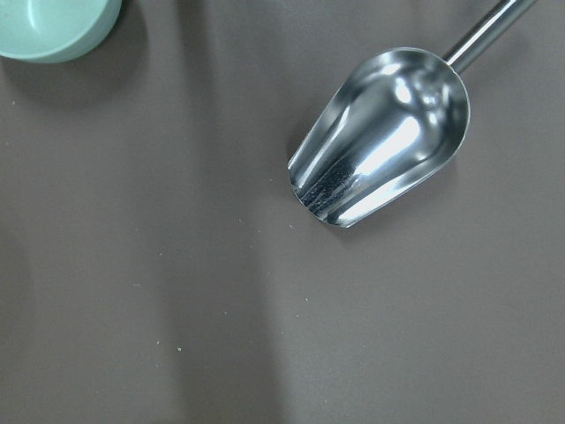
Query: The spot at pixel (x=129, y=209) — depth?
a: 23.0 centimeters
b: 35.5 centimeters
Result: b: 35.5 centimeters
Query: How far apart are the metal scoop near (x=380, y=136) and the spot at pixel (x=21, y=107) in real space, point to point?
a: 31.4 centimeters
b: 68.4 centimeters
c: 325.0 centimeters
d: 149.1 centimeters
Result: a: 31.4 centimeters
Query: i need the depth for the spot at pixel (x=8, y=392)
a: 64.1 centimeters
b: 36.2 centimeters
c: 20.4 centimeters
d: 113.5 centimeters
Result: b: 36.2 centimeters
